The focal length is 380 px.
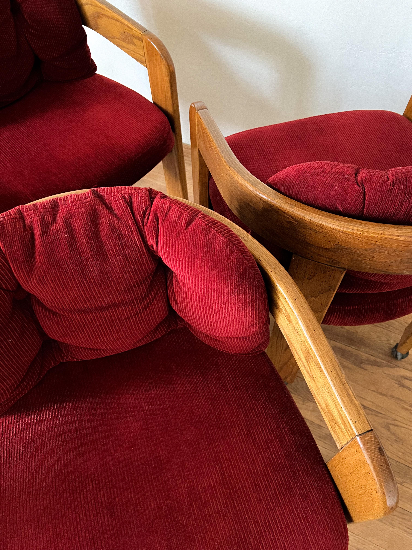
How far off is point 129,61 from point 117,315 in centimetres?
144

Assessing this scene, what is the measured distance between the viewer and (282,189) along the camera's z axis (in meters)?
0.65

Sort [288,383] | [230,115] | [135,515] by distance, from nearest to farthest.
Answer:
[135,515], [288,383], [230,115]

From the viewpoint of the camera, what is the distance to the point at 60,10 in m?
1.11

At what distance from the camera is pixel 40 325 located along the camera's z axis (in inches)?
26.8

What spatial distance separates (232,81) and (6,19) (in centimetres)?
80

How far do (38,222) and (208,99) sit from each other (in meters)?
1.27

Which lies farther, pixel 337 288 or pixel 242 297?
pixel 337 288

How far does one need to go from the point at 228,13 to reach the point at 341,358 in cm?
123

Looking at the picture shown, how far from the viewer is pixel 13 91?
1117 millimetres

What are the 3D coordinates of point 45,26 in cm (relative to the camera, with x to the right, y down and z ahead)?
(-47, -73, 112)

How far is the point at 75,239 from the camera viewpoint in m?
0.58

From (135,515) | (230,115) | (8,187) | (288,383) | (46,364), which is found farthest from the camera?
(230,115)

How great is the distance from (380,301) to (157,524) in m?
0.62

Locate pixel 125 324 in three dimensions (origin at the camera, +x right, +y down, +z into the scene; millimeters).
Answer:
(-143, 88, 683)

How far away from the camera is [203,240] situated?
57 cm

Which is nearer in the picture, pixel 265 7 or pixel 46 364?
pixel 46 364

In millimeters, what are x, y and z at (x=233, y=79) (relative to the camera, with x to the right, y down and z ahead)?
(108, -771, 1508)

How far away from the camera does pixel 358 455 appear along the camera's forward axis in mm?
499

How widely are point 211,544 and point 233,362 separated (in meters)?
0.29

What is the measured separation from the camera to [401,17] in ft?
3.71

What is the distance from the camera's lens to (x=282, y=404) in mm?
687

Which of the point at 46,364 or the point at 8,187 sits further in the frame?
the point at 8,187
